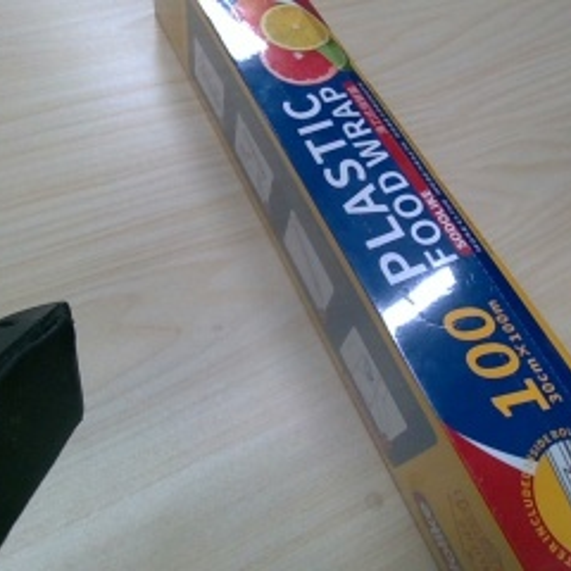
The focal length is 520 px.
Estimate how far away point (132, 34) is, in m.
0.280
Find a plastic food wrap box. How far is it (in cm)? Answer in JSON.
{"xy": [457, 369], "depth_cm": 14.6}
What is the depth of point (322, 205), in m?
0.170
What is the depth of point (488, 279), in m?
0.160
